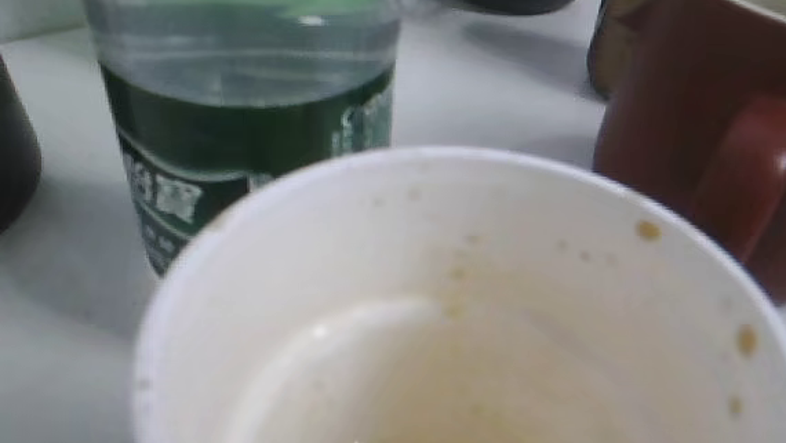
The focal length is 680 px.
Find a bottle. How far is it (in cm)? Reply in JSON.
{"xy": [246, 77], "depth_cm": 11.6}
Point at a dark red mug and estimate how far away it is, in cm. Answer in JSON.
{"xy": [742, 122], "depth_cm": 15.4}
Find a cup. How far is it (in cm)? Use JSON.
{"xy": [393, 309], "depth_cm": 11.6}
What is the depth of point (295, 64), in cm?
11.8
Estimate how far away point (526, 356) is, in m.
0.121
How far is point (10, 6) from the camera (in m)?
0.286
